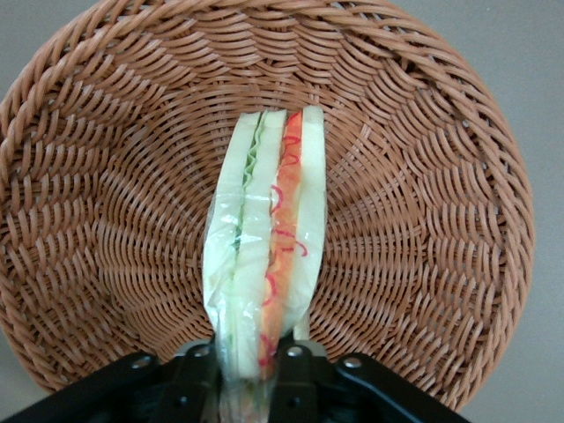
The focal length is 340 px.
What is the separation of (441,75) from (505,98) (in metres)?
0.082

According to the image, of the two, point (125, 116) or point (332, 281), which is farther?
point (332, 281)

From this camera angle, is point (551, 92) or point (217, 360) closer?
point (217, 360)

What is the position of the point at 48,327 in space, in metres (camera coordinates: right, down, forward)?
(-0.143, 0.067, 0.206)

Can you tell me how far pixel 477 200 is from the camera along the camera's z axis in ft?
0.582

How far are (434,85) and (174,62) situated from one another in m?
0.131

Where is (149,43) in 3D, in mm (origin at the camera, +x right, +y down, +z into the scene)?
(-66, -84, 165)

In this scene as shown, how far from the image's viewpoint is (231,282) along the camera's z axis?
0.422ft

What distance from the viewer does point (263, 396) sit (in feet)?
0.401

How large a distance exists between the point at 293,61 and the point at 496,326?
17.8 cm

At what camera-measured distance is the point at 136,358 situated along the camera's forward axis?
111 mm

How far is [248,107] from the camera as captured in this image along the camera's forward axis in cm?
20.0

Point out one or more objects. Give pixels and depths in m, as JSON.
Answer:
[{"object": "wrapped sandwich", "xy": [269, 256], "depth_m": 0.135}]

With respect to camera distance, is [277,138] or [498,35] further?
[498,35]

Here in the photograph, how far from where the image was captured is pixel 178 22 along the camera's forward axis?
156mm

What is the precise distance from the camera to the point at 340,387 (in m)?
0.106

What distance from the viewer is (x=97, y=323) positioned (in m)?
0.229

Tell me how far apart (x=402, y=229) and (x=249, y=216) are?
112mm
